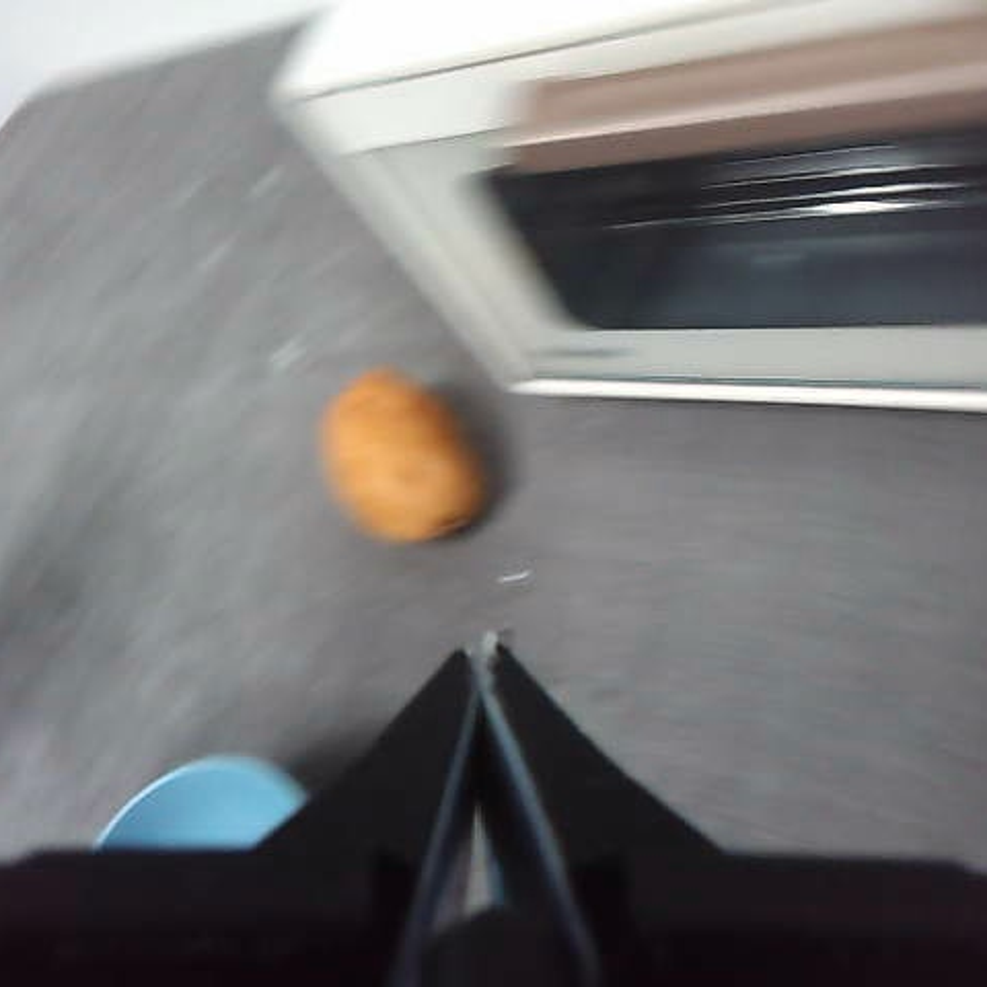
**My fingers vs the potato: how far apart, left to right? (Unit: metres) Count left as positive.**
0.04

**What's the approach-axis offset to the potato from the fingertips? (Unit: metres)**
0.26

